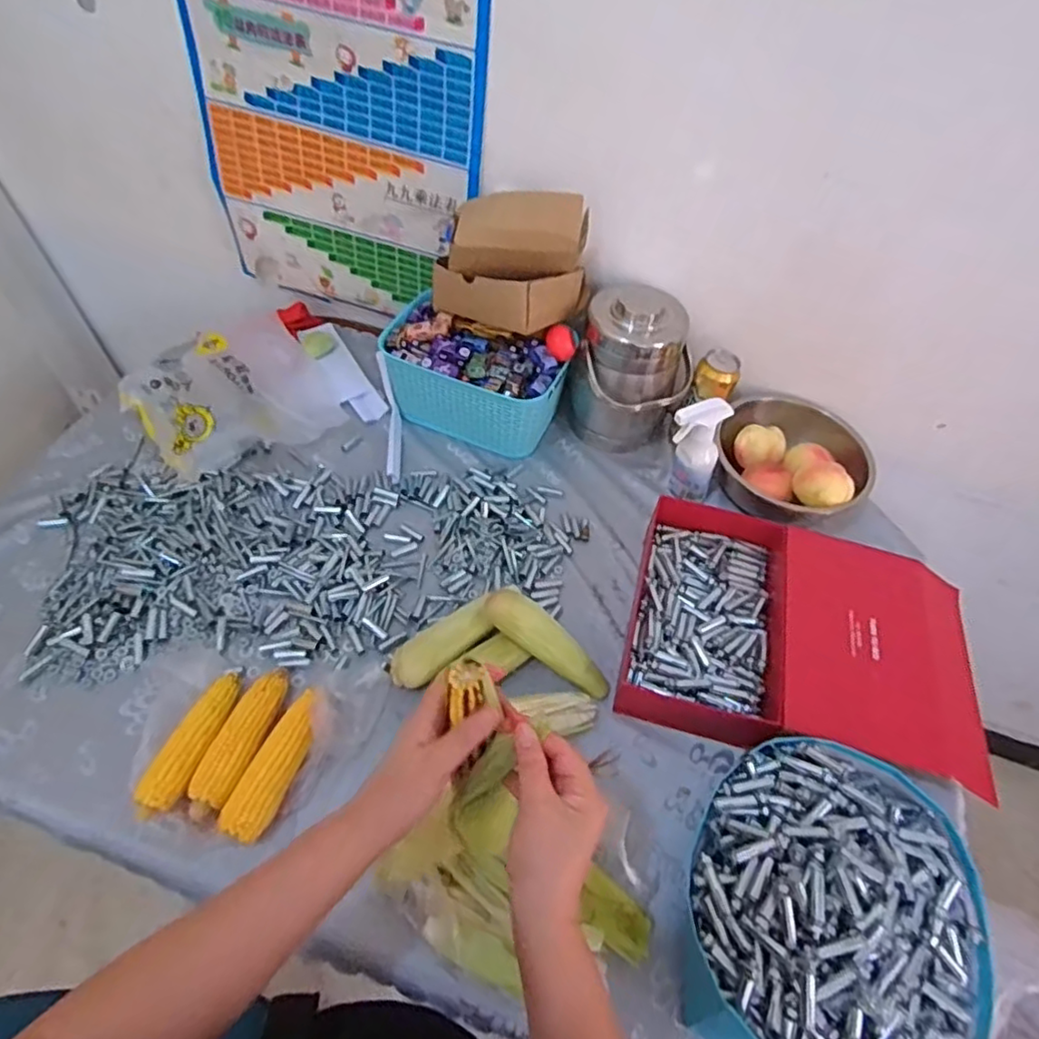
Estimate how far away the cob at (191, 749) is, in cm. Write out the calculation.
Opposite edges: (234, 671), (145, 813)
True size ~ 18.5 cm
Size in pixels = sqrt((234 - 145)**2 + (813 - 671)**2) = 168 px
Focal length ~ 630 px
Depth = focal length * true size / size in pixels = 630 * 18.5 / 168 = 69.4 cm
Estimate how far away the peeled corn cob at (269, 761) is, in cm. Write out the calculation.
Opposite edges: (316, 695), (231, 838)
True size ~ 17.9 cm
Size in pixels = sqrt((316 - 231)**2 + (838 - 695)**2) = 166 px
Depth = focal length * true size / size in pixels = 630 * 17.9 / 166 = 67.9 cm
